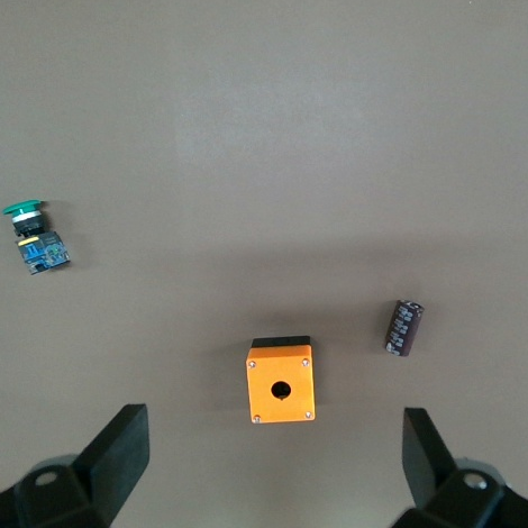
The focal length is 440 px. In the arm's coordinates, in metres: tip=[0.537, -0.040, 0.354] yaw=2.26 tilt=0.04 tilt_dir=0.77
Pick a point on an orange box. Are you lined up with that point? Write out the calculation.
Orange box: at (279, 364)
Going straight down, the gripper lands at: (295, 262)
Error right in the image ~ -0.019 m
Error up in the image ~ -0.103 m
Image right, in the arm's axes = (cos(yaw), sin(yaw)) = (cos(2.26), sin(2.26)) = (-0.636, 0.772)
Image up, in the arm's axes = (-sin(yaw), cos(yaw)) = (-0.772, -0.636)
Move = error right * image right + error up * image up = -0.019 * (-0.636, 0.772) + (-0.103) * (-0.772, -0.636) = (0.092, 0.051) m
Goal = tip + move = (0.537, -0.040) + (0.092, 0.051) = (0.629, 0.011) m
Length of the move = sqrt(0.092**2 + 0.051**2) = 0.105 m
Lined up (within 0.02 m)? 0.105 >= 0.02, so no
